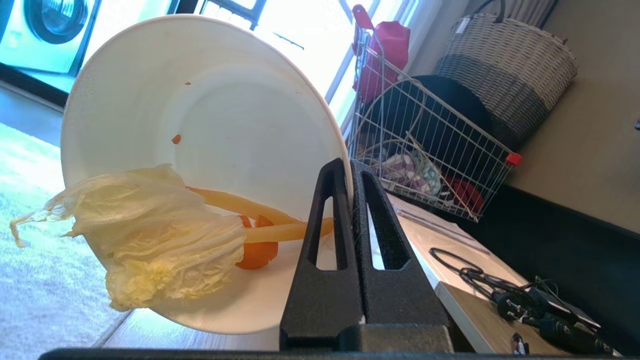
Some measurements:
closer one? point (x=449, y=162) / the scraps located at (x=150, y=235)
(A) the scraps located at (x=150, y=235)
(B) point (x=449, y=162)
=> (A)
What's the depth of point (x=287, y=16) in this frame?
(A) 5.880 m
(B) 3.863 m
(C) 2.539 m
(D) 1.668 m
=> (D)
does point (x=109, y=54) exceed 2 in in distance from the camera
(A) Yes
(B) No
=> (A)
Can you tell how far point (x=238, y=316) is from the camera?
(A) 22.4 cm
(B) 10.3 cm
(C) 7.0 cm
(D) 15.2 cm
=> (D)
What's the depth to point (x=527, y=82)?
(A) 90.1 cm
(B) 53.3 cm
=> (A)
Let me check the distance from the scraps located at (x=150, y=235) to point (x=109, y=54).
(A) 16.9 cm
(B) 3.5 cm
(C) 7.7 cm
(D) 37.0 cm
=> (C)
